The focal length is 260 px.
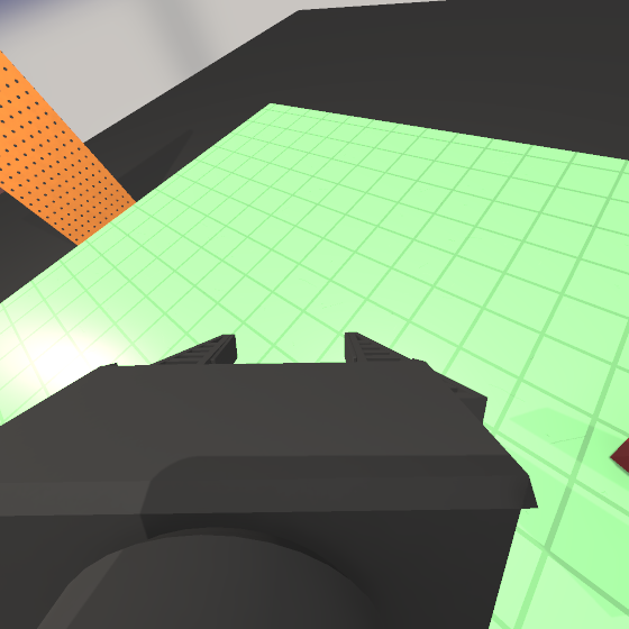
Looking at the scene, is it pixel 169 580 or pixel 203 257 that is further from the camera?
pixel 203 257

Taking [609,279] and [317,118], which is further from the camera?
[317,118]

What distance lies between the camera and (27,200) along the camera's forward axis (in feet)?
5.15

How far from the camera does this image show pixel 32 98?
4.624ft

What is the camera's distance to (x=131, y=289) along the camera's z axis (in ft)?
1.03

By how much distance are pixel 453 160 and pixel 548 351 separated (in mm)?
249

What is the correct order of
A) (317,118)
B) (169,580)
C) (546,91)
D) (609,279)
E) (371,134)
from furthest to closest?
(546,91) → (317,118) → (371,134) → (609,279) → (169,580)

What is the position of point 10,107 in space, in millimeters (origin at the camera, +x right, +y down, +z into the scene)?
(-1588, -1083, 1371)

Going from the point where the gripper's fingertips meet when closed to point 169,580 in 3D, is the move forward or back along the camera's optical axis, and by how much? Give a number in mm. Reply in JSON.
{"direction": "back", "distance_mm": 125}

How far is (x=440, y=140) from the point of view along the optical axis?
0.34 metres

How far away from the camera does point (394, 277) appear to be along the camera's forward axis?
25.0 centimetres

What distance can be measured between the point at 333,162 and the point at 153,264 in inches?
10.81

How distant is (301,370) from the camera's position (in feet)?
0.22

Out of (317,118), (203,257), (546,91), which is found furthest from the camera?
(546,91)

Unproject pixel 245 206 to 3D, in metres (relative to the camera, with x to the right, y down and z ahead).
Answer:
(-0.093, -0.146, 0.353)

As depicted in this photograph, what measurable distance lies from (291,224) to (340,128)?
212 millimetres

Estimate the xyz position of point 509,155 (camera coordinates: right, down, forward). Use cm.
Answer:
(22.6, -18.4, 30.4)

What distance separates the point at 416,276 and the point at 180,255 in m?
0.28

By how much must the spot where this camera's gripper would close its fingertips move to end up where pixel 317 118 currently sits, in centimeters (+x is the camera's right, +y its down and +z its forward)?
(1.9, -34.5, 28.5)

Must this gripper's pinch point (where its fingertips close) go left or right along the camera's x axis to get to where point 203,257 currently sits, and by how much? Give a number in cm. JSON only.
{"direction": "left", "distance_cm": 12.0}

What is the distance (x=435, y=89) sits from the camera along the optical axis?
2141 millimetres

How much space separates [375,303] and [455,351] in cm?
7.5

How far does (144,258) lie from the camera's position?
0.34 meters

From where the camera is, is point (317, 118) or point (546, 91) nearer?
point (317, 118)

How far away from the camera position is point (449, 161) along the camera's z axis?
1.048ft

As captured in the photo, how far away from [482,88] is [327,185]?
8.606ft

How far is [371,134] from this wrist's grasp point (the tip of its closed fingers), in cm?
37.5
